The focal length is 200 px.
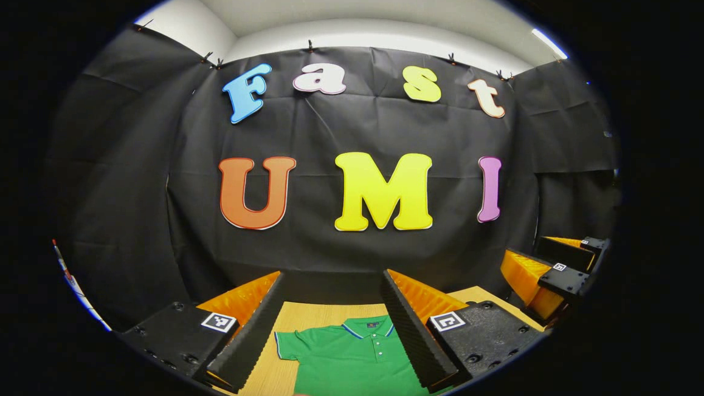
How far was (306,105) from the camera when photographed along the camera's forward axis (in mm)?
523

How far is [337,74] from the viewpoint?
0.519 meters

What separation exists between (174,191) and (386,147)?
72.4 cm

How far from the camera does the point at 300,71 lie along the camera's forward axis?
1.695ft

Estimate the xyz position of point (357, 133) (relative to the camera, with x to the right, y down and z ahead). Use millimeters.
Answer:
(17, -211, 536)

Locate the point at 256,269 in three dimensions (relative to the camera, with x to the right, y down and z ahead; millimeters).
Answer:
(-300, 265, 531)

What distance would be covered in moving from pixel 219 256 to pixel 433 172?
2.508 feet

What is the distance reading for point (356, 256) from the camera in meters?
0.561

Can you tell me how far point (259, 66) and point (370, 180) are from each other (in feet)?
2.055

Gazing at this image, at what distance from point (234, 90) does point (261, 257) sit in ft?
2.159

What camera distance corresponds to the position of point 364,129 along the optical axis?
1.761 ft

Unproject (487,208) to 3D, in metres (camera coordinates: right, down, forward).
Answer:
(0.483, 0.042, 0.568)

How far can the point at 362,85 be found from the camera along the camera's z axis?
1.747 ft

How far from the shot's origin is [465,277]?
592 millimetres

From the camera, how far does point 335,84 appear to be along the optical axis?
51.7 centimetres

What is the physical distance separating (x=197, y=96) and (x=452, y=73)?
39.64 inches

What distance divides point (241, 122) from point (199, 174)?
239 millimetres

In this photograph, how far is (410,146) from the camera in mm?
548
